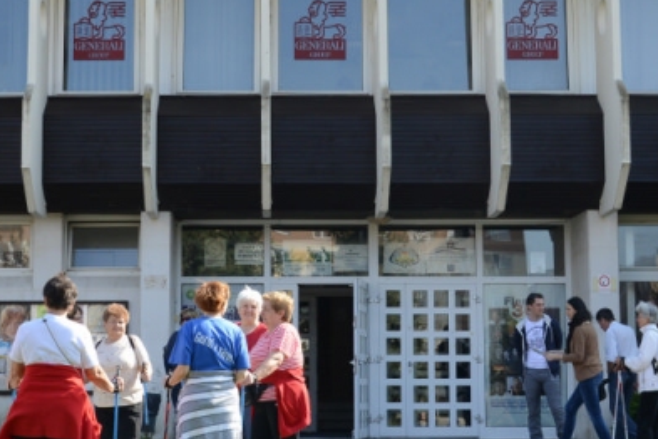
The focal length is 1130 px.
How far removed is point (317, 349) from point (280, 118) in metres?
6.07

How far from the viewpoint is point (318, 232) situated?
704 inches

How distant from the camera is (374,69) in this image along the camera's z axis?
1717 cm

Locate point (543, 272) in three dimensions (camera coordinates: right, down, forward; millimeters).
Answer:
(3370, 837, 18051)

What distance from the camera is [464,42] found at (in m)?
17.8

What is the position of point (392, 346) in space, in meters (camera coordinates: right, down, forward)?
(0.99, 1.99, 17.78)

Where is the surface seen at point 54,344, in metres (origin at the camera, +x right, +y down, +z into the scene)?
(-1.78, 0.81, 7.20)

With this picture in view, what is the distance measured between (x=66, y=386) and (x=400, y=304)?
11006 millimetres

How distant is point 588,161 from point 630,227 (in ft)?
5.45

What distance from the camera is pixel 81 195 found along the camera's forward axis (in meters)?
16.5

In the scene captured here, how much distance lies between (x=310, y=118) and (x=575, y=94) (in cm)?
406

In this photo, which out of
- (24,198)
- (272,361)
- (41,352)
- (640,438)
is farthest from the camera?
(24,198)

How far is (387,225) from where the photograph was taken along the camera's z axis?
18.0 meters

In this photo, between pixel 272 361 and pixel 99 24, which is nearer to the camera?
pixel 272 361

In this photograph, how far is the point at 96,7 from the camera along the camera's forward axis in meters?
17.7

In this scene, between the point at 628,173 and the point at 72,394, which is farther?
the point at 628,173

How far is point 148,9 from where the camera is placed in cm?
1639

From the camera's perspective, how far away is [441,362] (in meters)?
17.8

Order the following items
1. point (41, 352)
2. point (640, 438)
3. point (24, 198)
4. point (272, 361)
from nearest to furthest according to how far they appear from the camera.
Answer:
point (41, 352) < point (272, 361) < point (640, 438) < point (24, 198)

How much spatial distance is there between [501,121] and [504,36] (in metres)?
1.70

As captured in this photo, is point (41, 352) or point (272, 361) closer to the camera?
point (41, 352)

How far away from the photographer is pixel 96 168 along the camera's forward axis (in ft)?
53.8

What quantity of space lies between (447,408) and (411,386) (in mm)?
661
